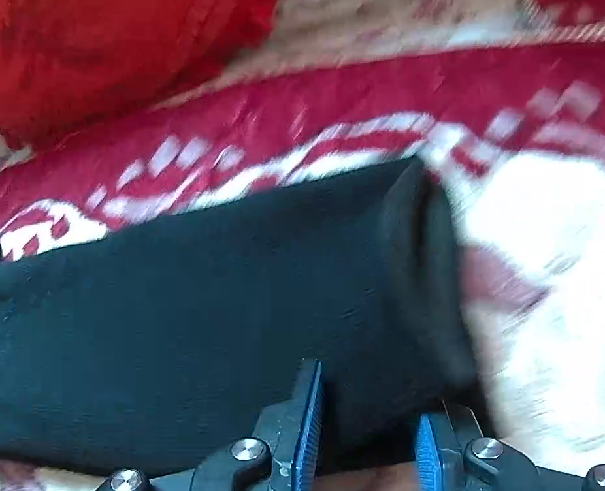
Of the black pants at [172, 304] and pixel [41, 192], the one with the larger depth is pixel [41, 192].
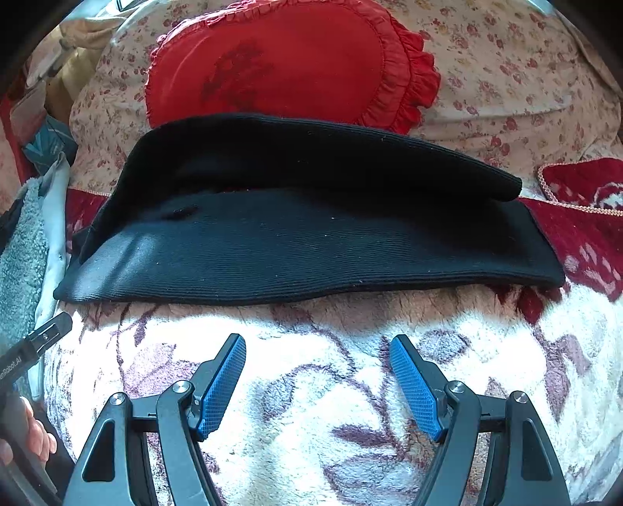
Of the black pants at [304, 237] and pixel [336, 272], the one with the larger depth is the black pants at [304, 237].
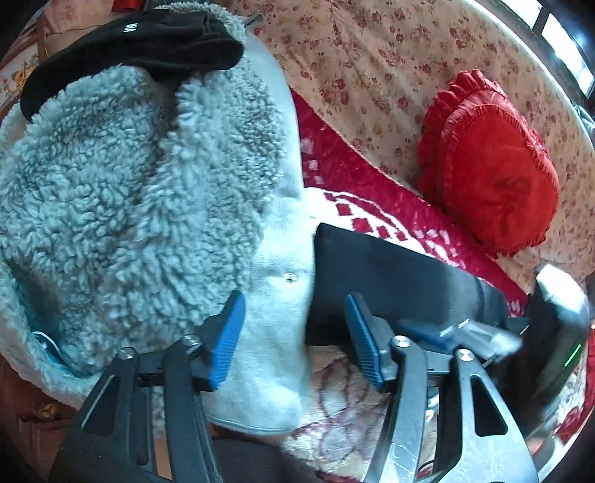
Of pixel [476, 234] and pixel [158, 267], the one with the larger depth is pixel [476, 234].
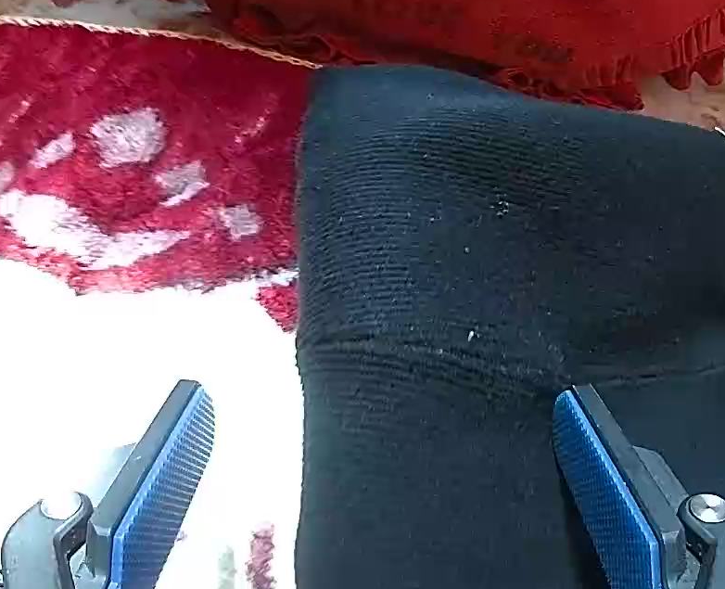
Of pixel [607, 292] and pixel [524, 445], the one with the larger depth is pixel [607, 292].
